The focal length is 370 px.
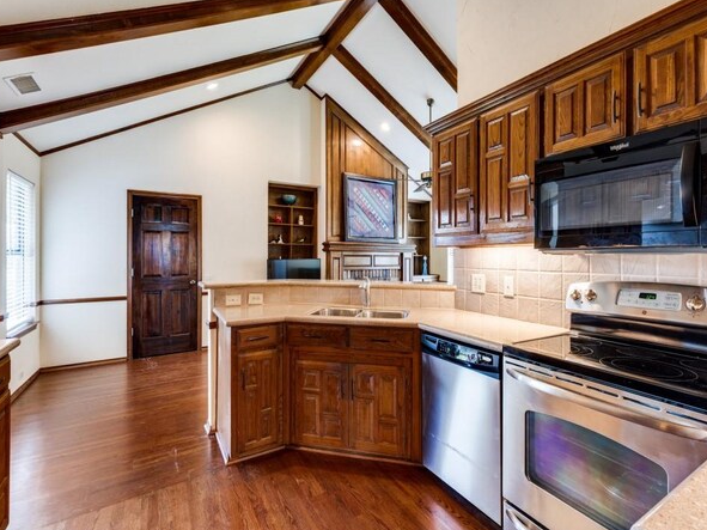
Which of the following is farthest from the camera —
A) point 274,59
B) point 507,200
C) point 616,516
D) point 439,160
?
point 274,59

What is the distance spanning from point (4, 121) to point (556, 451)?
445 centimetres

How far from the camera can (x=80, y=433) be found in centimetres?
290

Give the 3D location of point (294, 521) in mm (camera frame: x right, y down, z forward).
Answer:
(-297, 1306, 1901)

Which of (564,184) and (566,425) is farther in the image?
(564,184)

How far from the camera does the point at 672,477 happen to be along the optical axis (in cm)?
110

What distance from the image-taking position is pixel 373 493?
209 cm

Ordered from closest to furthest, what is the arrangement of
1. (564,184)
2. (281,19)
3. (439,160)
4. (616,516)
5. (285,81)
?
1. (616,516)
2. (564,184)
3. (439,160)
4. (281,19)
5. (285,81)

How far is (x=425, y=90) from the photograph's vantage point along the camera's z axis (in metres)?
4.97

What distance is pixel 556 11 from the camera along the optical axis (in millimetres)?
2032

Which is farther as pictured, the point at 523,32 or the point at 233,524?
the point at 523,32

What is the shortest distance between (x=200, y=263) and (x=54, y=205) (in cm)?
174

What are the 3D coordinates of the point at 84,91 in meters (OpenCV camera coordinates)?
(-2.36, -1.53, 3.29)

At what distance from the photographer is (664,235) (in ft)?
4.41

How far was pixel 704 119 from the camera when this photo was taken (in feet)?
4.11

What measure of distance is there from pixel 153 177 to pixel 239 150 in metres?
1.25

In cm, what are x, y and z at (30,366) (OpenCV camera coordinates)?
(-345, 108, 405)

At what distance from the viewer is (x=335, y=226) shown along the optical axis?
6.10 m

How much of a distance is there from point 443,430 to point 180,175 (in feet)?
15.6

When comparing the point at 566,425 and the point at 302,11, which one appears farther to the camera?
the point at 302,11

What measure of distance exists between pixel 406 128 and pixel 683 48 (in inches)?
186

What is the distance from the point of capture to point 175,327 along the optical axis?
518cm

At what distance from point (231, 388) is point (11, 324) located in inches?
116
